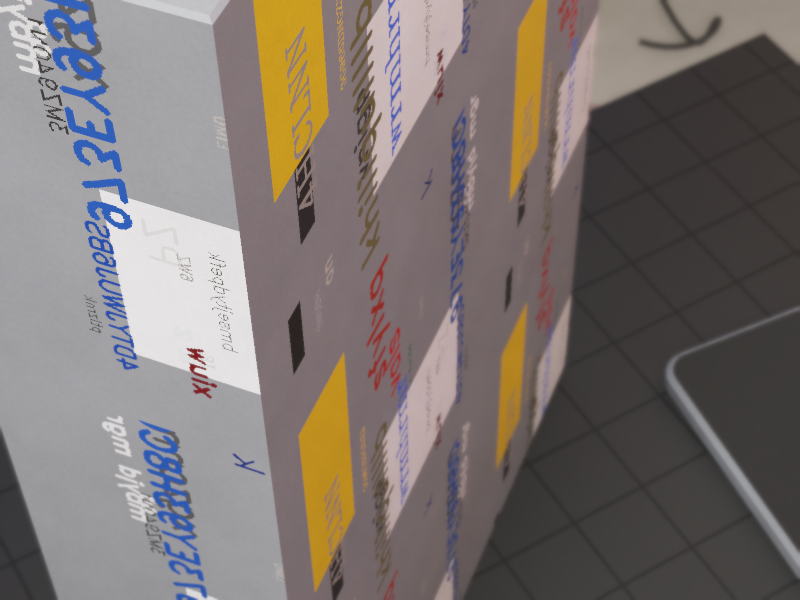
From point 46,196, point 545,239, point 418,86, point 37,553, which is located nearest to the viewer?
point 46,196

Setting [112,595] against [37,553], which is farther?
[37,553]

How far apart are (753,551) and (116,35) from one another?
36.6cm

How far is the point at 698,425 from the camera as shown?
0.57 m

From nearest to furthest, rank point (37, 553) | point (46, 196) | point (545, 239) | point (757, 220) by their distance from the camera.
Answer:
point (46, 196) < point (545, 239) < point (37, 553) < point (757, 220)

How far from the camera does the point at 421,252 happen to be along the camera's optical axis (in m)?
0.37

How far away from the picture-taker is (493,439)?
0.51 m

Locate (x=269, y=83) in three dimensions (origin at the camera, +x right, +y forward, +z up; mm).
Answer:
(-19, 254, 32)

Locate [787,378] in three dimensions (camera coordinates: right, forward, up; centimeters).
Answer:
(13.1, 58.2, -2.7)

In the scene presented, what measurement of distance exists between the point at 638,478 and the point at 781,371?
0.06 metres

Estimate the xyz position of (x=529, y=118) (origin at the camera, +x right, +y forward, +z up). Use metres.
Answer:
(0.032, 0.430, 0.045)

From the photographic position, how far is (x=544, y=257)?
50.3 centimetres

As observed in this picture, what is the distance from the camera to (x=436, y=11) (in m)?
0.33

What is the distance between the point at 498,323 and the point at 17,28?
0.790 ft

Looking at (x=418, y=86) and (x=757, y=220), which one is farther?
(x=757, y=220)

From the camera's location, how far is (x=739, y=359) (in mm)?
588

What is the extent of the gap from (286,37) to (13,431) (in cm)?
12.0

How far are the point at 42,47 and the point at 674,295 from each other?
40.2 cm

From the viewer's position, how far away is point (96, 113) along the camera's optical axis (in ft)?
0.83

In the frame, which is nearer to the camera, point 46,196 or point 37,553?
point 46,196

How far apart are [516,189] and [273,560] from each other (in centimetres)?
14.2

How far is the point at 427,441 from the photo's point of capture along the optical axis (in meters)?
0.43

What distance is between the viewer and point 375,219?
0.33 m
